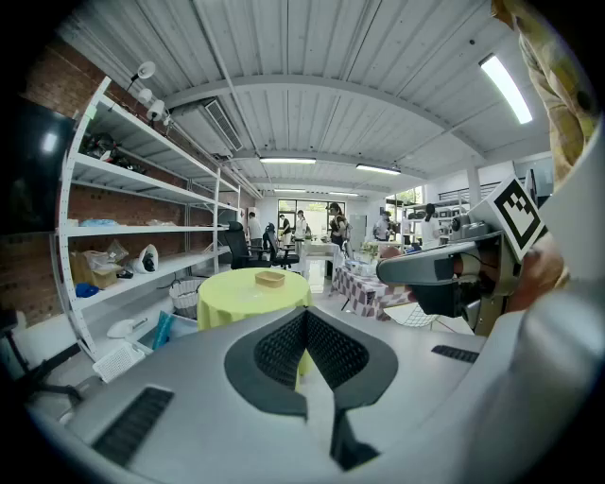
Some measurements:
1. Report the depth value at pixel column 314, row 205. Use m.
Maybe 5.733 m.
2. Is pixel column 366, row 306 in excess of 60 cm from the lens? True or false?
true
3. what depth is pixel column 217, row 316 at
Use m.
Around 0.481 m.
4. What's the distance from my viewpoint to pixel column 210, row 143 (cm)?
Approximately 204.8 cm.
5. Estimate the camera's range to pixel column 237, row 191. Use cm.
Around 297.6 cm.
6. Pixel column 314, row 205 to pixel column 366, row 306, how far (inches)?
It's about 204.9 in.
